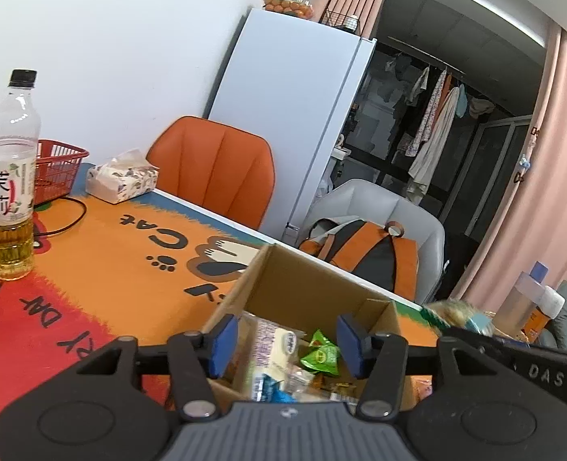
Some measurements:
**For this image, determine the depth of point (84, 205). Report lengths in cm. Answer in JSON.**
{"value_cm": 45.0}

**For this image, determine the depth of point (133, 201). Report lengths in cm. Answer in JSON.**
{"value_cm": 55.2}

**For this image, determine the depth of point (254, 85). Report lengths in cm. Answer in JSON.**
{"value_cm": 111.3}

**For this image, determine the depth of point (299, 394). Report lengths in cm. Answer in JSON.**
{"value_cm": 23.0}

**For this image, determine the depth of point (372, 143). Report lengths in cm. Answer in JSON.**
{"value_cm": 322.5}

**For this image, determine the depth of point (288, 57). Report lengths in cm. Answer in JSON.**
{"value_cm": 106.0}

